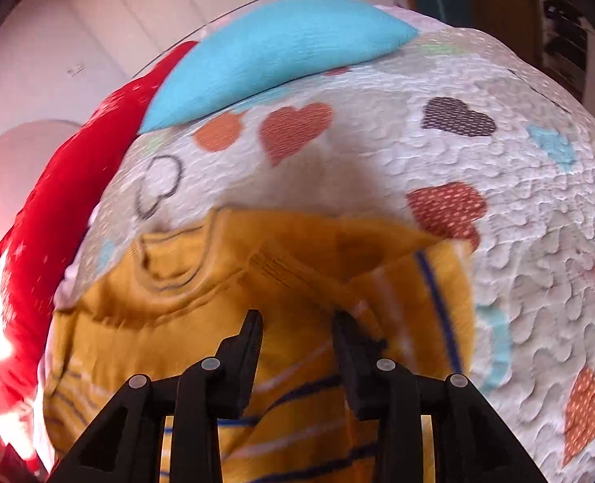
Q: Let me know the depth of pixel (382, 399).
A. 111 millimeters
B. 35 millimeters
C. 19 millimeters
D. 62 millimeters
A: D
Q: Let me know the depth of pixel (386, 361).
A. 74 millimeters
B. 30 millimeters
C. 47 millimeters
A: A
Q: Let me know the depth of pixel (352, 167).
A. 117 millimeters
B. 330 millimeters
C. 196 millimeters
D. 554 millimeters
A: C
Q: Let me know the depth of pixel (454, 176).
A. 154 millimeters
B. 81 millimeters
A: A
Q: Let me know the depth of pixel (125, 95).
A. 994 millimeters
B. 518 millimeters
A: B
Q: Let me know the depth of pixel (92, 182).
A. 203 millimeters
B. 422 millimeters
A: B
